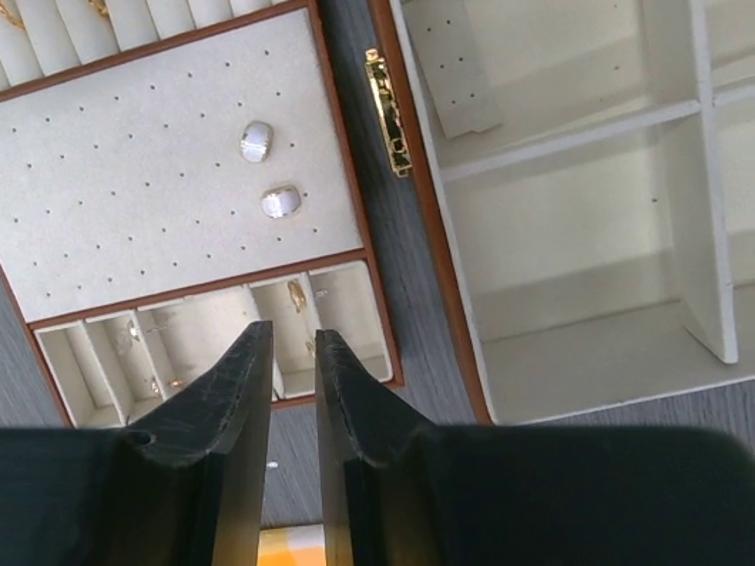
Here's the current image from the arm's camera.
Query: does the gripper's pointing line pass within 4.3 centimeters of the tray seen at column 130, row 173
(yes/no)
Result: no
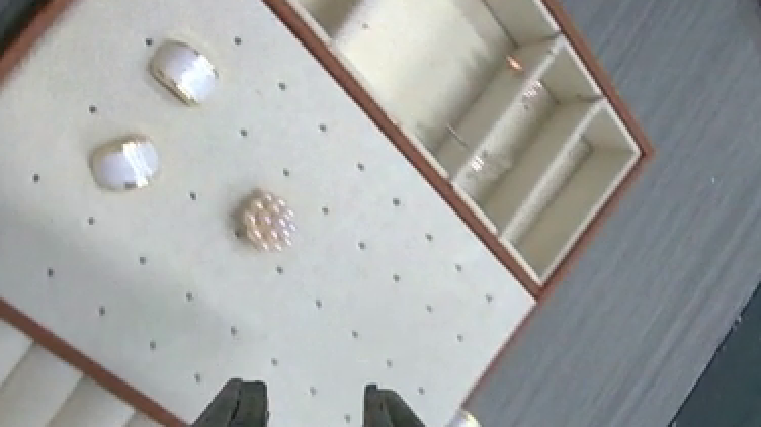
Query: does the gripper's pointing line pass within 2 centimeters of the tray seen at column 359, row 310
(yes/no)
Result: no
